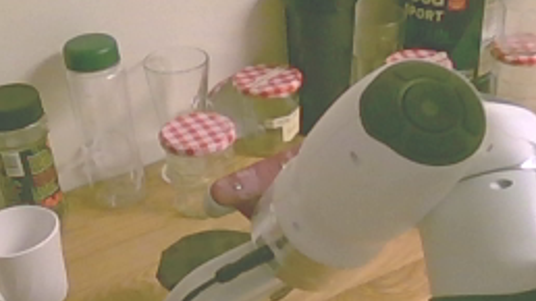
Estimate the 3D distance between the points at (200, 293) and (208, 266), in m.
0.021
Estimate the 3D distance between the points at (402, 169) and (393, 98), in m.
0.039
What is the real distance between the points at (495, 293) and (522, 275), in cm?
2.0
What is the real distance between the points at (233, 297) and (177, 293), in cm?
4.4
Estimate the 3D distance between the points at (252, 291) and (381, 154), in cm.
16.4
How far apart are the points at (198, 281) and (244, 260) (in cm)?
3.5
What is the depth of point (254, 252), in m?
0.556
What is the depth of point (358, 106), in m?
0.452
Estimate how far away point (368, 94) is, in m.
0.452
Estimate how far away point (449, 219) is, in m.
0.486
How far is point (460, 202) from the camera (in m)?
0.489
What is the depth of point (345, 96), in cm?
47.0
